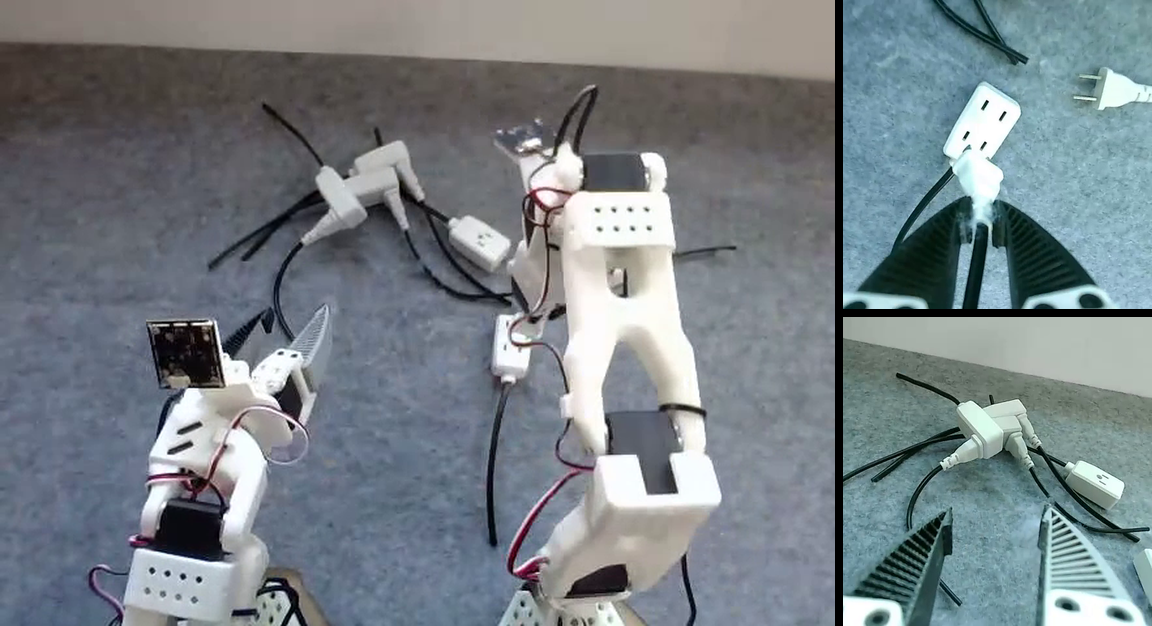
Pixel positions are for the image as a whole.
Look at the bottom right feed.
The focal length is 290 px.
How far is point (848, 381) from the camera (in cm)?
32.4
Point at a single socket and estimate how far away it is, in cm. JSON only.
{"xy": [1094, 483], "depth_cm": 26.3}
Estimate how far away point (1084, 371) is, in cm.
43.6
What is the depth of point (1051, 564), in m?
0.092
